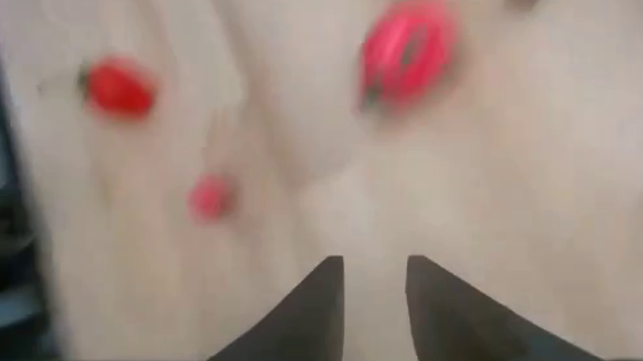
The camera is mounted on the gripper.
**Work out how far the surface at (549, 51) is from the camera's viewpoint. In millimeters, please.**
256

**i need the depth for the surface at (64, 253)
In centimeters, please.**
32.4

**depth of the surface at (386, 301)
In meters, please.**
0.254

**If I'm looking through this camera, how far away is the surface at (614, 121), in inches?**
9.4

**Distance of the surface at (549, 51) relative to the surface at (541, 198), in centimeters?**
9.2

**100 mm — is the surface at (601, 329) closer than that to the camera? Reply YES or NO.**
NO.

